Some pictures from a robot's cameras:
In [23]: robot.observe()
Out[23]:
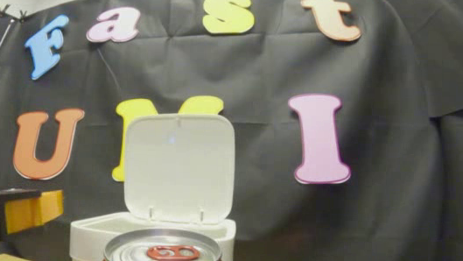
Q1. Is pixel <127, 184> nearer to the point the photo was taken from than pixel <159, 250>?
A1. no

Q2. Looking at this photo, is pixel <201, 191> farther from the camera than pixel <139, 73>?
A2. no

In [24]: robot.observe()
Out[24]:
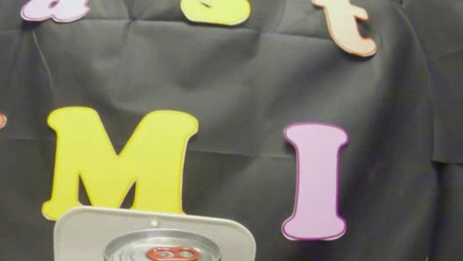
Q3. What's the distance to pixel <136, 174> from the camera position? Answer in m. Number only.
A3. 0.56

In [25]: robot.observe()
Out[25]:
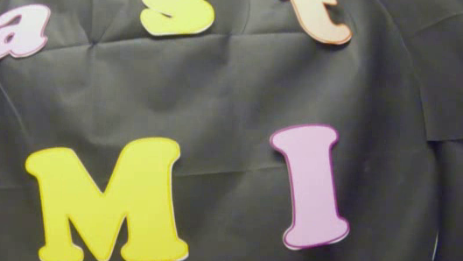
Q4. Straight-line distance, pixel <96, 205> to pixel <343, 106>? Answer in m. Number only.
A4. 0.63

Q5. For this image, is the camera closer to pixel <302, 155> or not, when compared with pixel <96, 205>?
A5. no

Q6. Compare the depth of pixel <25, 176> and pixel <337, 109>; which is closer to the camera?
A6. pixel <25, 176>

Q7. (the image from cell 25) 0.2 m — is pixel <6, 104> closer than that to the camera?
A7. no

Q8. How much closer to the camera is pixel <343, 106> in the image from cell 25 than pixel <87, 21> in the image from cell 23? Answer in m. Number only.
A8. 0.37

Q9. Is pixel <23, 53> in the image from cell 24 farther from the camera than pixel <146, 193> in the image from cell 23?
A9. yes

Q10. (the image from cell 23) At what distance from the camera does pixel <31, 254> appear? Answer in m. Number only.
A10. 0.71

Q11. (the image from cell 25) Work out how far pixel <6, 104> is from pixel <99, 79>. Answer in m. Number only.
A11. 0.25

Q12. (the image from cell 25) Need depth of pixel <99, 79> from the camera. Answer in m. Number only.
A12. 0.58

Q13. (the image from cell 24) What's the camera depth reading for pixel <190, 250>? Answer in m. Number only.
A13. 0.11

